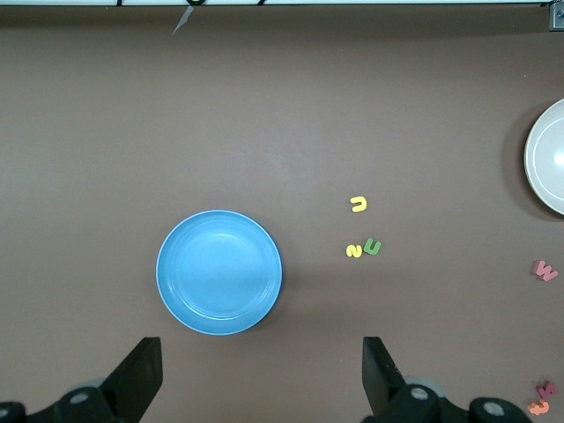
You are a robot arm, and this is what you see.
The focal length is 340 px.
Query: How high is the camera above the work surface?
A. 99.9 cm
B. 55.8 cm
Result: B. 55.8 cm
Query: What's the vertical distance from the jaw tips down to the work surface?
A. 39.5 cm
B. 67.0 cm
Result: A. 39.5 cm
